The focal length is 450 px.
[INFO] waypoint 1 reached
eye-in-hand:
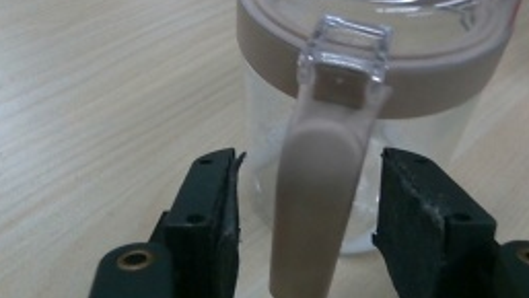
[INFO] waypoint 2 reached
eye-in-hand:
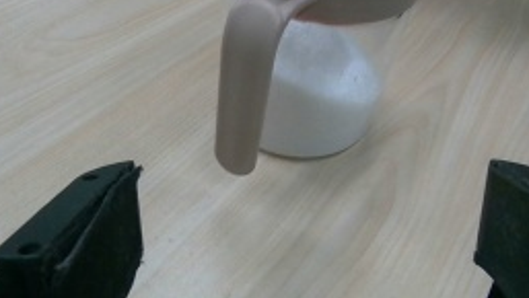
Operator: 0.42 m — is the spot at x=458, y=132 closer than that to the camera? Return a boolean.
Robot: True
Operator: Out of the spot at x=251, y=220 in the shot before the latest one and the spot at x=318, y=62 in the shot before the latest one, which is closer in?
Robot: The spot at x=318, y=62 in the shot before the latest one.
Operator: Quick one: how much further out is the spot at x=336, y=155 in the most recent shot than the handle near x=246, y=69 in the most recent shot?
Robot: Around 0.076 m.
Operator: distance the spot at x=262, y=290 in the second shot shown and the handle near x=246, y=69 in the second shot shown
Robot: Around 0.084 m.
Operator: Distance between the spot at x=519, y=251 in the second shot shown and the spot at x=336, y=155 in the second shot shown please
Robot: Around 0.140 m.
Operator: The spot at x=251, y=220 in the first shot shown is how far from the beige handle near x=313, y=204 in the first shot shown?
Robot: Around 0.102 m.
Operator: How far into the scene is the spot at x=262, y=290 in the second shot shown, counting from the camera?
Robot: Around 0.169 m.
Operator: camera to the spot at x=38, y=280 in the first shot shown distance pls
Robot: Around 0.165 m.
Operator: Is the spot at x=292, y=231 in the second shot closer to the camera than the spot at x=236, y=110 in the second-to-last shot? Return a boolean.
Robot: True
